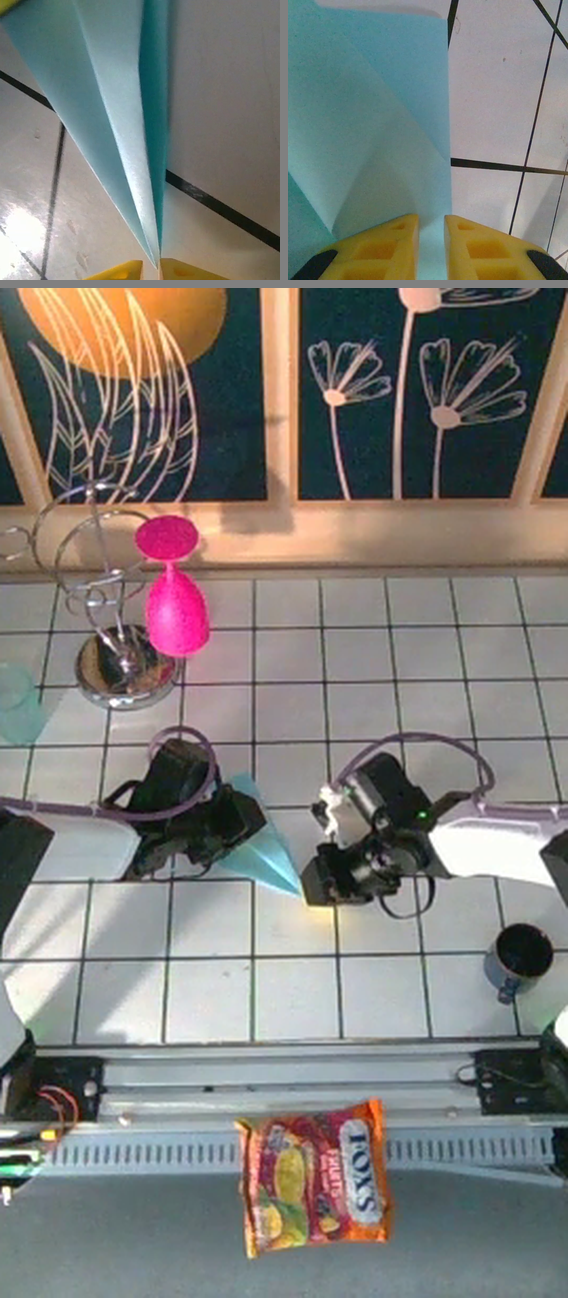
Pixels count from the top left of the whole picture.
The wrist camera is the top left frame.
(1) Give the lateral move that would center the gripper on the folded paper located at (x=123, y=105). No need to be exact. Write numbers in words.
Solution: left by one centimetre
(2) Quick check: fingertips to the folded paper located at (x=123, y=105), along the approach axis, how far? No need to be exact. Write numbers in words.
Solution: two centimetres
(3) How big a vertical shift, in the tool frame, aims the gripper at the folded paper located at (x=123, y=105)? No need to be exact. Write numbers in words.
Solution: up by five centimetres
